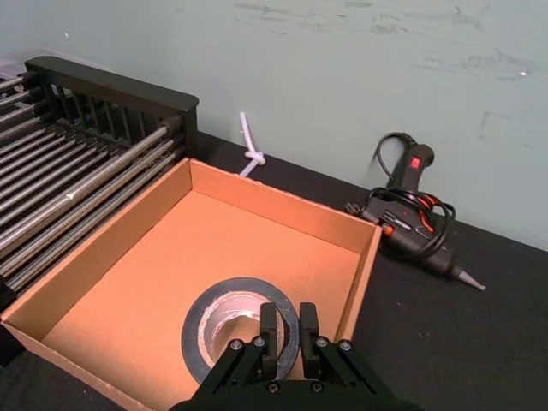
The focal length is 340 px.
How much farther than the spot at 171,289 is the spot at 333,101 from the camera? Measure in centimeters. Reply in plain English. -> The spot at 333,101 is 9 cm farther back.
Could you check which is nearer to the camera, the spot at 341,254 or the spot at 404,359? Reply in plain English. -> The spot at 404,359, by the look of it.
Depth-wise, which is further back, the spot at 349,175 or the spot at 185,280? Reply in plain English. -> The spot at 349,175 lies farther out.
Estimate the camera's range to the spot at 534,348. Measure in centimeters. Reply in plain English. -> The depth is 26 cm.
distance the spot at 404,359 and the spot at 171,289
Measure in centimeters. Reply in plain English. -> It comes to 19 cm.
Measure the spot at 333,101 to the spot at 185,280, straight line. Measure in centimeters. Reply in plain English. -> Roughly 23 cm.
